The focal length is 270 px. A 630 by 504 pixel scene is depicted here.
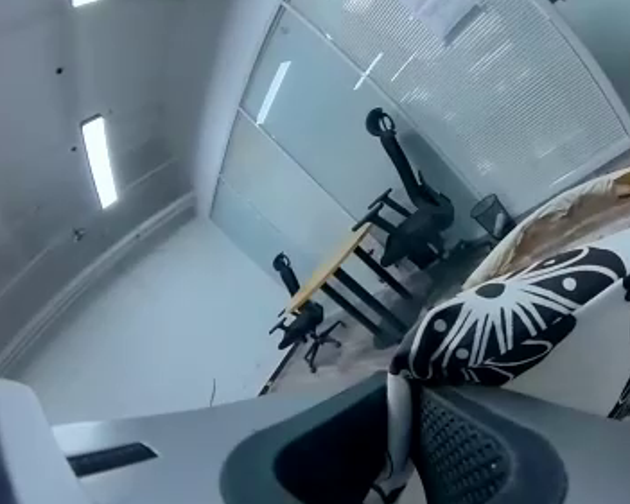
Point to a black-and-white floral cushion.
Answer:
(595, 320)

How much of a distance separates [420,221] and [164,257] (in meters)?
3.932

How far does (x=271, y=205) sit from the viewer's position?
3.200 m

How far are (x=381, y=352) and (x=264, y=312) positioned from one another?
2.709 meters

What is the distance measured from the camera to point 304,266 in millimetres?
3582

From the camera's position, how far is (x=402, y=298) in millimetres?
2319

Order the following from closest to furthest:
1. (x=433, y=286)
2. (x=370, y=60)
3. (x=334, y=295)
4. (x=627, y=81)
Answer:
1. (x=627, y=81)
2. (x=370, y=60)
3. (x=433, y=286)
4. (x=334, y=295)

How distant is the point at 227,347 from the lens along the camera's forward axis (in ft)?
13.313

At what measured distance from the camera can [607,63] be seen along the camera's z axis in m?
0.726

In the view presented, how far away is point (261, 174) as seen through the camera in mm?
2992

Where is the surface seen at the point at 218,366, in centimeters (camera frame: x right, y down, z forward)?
(-145.2, 163.2, 393.2)

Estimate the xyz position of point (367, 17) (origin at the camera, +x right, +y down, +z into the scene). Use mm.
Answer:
(233, -1502, 1409)

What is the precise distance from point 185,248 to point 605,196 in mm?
4742

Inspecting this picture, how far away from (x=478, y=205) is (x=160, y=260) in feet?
14.057

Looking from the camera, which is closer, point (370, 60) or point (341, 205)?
point (370, 60)

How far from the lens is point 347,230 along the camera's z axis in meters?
2.712

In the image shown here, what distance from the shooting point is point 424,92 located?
1504 millimetres

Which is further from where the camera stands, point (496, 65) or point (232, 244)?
point (232, 244)
